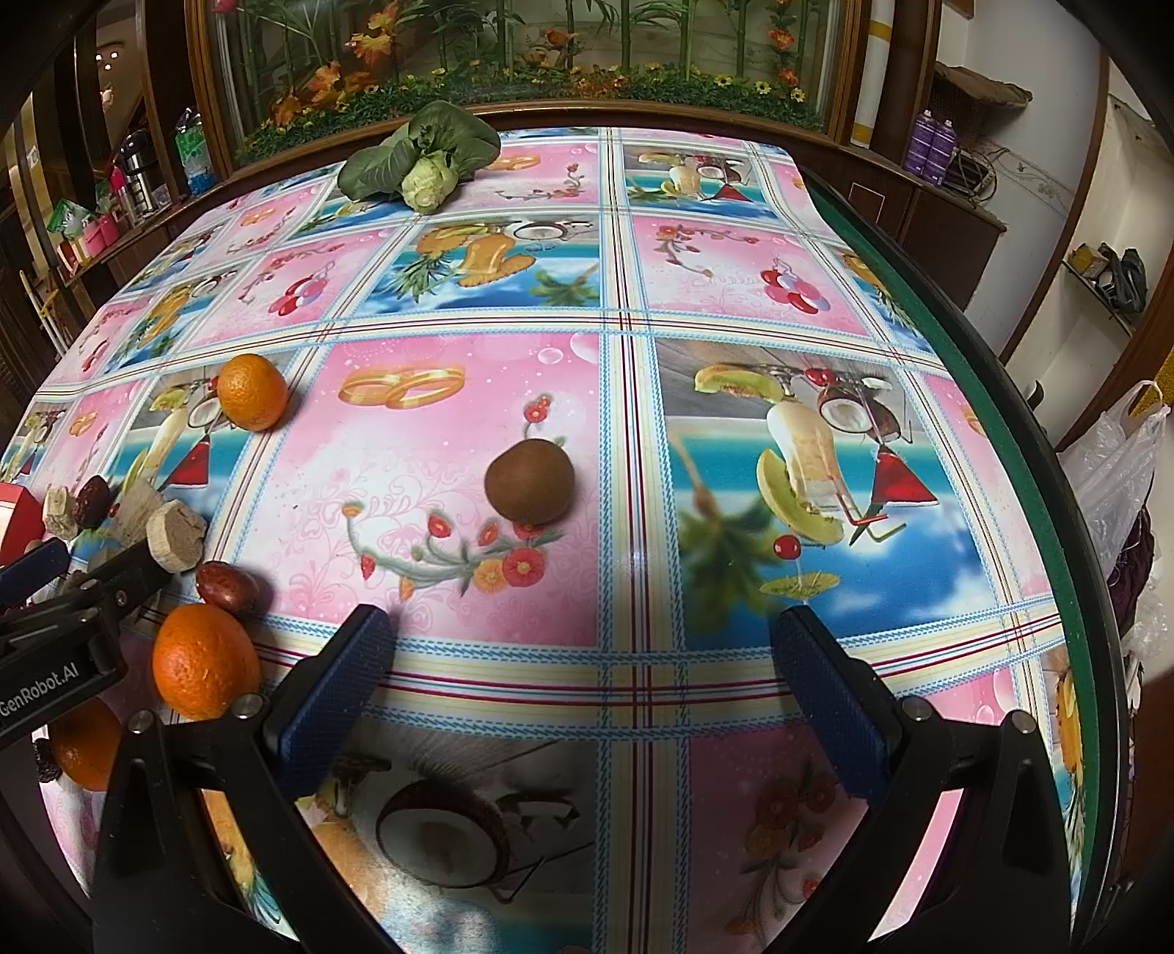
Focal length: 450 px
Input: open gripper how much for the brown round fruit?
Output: 2.5 centimetres
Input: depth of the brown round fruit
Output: 11.7 centimetres
